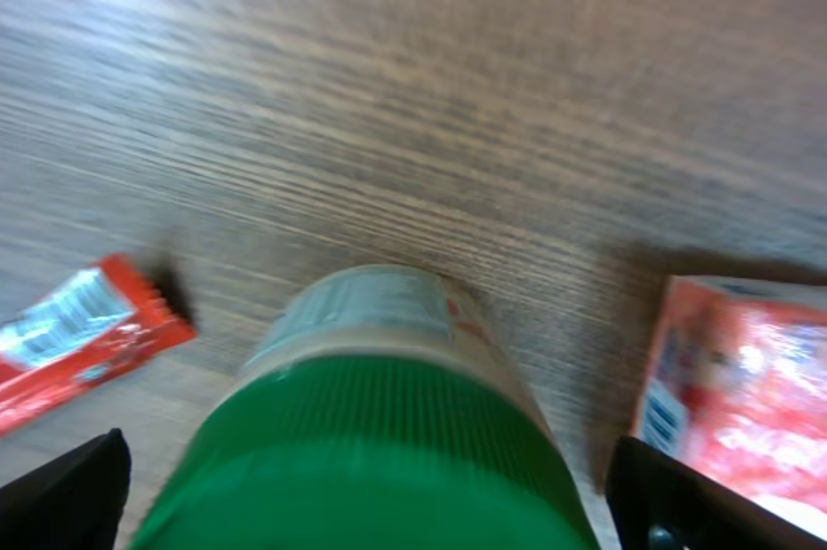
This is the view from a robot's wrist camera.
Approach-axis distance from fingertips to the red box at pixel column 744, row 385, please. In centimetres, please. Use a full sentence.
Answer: Looking down the gripper's axis, the fingertips are behind the red box at pixel column 744, row 385 by 1.5 cm.
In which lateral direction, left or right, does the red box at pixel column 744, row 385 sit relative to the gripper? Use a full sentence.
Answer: With respect to the fingers, the red box at pixel column 744, row 385 is located on the right.
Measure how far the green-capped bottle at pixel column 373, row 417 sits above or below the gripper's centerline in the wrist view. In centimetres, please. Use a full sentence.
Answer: In the eye-in-hand camera, the up/down gap between the gripper's aim and the green-capped bottle at pixel column 373, row 417 is 2.8 cm up.
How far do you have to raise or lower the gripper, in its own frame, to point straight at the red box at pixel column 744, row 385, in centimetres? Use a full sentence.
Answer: The gripper's vertical error to the red box at pixel column 744, row 385, expressed in its own frame, is 0.6 cm up.
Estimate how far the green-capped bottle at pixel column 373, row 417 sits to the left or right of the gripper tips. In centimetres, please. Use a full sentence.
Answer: The side-to-side move that centers the gripper on the green-capped bottle at pixel column 373, row 417 is 0.1 cm right.
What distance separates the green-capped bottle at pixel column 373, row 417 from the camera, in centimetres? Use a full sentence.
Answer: The z-distance from the camera to the green-capped bottle at pixel column 373, row 417 is 6.5 cm.
